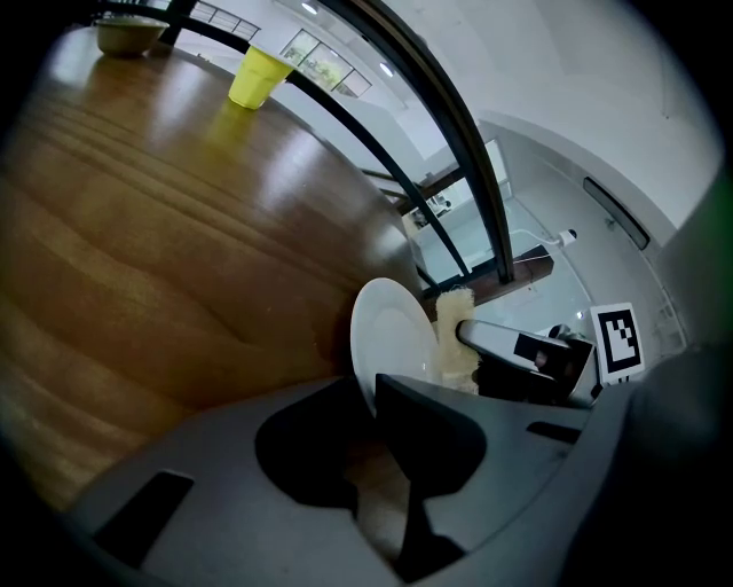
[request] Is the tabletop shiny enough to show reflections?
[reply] Yes, light reflects off the glossy brown surface.
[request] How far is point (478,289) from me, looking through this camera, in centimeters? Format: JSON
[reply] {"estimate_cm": 102.4}
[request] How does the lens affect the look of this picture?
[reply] It is a wide fisheye-style view, with curved lines and dark corners.
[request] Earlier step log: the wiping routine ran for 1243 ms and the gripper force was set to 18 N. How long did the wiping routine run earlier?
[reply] 1243 ms
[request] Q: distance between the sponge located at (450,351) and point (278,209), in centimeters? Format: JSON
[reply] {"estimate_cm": 21.9}
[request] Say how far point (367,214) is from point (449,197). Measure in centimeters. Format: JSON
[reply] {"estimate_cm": 408.9}
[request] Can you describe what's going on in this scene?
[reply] A gripper is holding a white plate at the edge of a glossy brown wooden table, and a second gripper with a black-and-white square marker holds a pale, sponge-like block against the plate. A yellow cup and a bowl stand farther back on the table. Behind are black metal bars and a bright room with white walls and windows.
